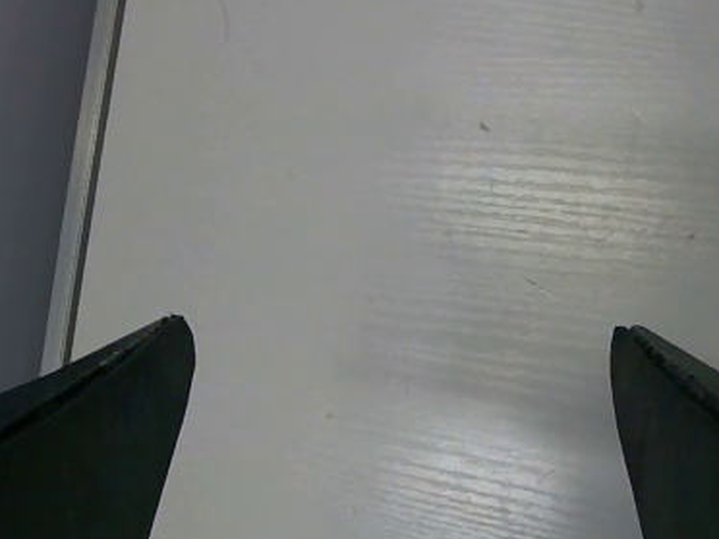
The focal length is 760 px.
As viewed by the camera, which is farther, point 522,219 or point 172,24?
point 172,24

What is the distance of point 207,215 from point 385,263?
74mm

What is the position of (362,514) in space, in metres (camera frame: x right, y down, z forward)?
(0.001, 0.086, 0.267)

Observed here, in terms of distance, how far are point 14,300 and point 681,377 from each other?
0.303 meters

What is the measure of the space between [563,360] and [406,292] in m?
0.058

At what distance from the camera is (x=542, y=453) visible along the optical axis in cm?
24.7

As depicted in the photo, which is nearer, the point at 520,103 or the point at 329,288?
the point at 520,103

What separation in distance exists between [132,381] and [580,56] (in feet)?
0.616

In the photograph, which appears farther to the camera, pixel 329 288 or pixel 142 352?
pixel 329 288

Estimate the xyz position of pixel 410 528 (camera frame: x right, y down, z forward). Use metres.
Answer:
(0.018, 0.089, 0.261)

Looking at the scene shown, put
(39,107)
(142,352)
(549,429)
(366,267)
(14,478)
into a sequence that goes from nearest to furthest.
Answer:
(14,478) < (142,352) < (549,429) < (366,267) < (39,107)

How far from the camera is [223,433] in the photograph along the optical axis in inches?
11.29

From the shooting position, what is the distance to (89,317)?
0.309 metres

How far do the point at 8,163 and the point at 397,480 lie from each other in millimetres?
210

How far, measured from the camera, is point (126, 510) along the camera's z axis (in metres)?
0.125

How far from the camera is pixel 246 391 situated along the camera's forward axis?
0.933 feet

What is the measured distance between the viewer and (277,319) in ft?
0.924

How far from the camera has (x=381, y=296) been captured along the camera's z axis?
0.268m

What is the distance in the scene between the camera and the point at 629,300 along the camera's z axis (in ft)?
0.785

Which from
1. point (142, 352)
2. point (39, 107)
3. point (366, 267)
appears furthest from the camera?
point (39, 107)

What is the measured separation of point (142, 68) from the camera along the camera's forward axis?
0.307 metres

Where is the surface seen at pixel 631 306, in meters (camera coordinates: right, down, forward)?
(0.088, 0.012, 0.239)

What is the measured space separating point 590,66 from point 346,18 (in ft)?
0.299
